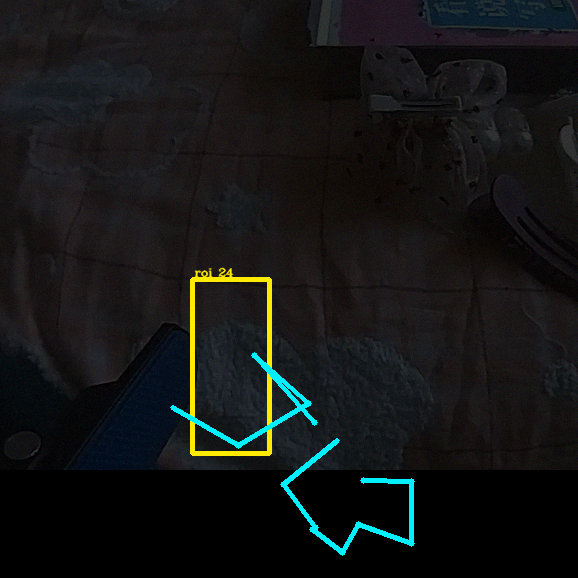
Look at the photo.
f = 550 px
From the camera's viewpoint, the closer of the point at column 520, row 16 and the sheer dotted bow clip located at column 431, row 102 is the sheer dotted bow clip located at column 431, row 102.
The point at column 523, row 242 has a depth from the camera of 10.0 inches.
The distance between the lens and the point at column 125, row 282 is 11.4 inches.
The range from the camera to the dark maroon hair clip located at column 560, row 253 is 10.0 inches.
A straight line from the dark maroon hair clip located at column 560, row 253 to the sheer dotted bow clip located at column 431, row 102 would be 4.0 inches long.
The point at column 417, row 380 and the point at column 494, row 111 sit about 6.3 inches from each other.
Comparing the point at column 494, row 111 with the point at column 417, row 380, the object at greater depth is the point at column 494, row 111.
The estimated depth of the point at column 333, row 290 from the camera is 10.7 inches.
